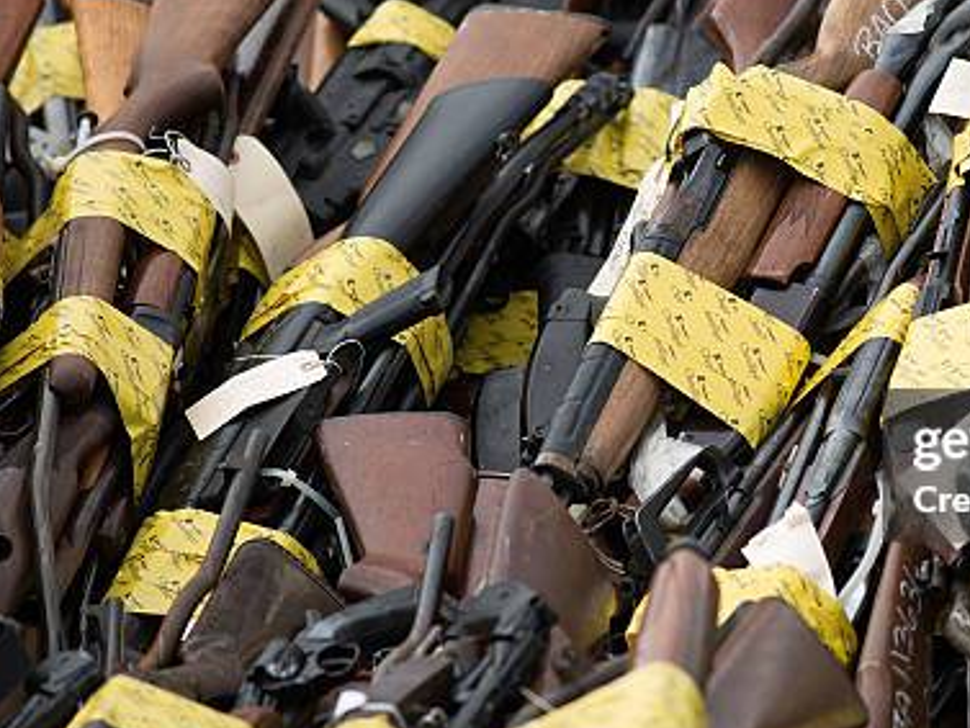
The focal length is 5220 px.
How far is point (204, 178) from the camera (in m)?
6.395
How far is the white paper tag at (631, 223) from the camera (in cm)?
620.7
